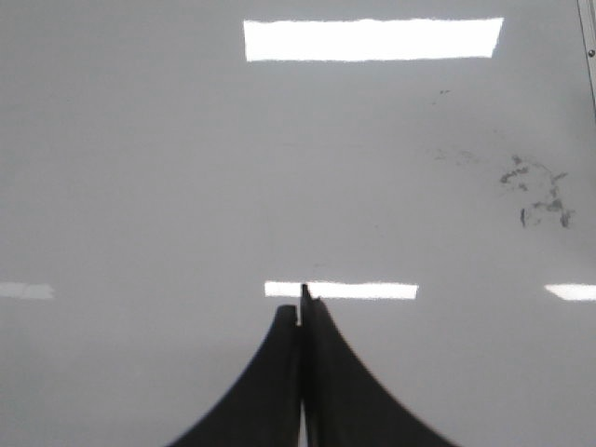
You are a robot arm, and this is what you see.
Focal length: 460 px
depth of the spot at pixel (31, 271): 35.3cm
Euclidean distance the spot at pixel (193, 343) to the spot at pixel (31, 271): 13.7cm
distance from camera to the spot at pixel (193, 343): 33.7cm
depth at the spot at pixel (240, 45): 38.4cm
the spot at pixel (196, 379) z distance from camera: 33.2cm
